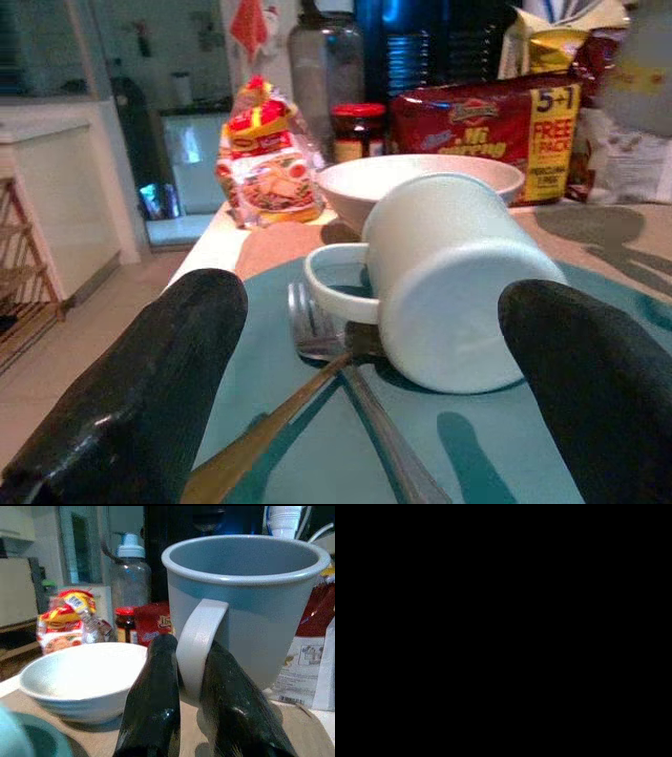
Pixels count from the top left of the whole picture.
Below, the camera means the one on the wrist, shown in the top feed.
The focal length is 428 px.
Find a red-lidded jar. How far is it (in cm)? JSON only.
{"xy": [358, 128], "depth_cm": 46.4}
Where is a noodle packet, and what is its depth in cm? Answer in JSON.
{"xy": [264, 168], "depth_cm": 41.5}
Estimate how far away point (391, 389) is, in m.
0.193
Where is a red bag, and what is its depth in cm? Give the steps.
Location: (484, 116)
Edge pixels: (393, 145), (574, 137)
Size in the image = sqrt((574 - 393)^2 + (145 - 137)^2) = 181 px
Real size ≈ 17.9 cm
Depth = focal length * real size / size in the image = 428 * 17.9 / 181 = 42.3 cm
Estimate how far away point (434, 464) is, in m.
0.157
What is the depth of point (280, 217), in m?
0.427
